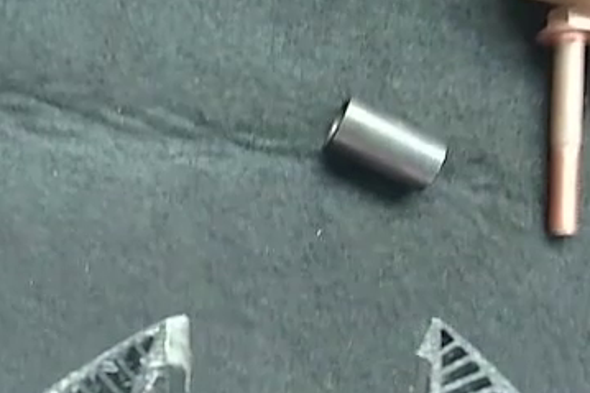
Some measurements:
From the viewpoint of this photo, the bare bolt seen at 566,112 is 0.240 m away.
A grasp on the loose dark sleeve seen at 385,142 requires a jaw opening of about 0.016 m.
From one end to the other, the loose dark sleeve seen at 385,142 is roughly 0.035 m.
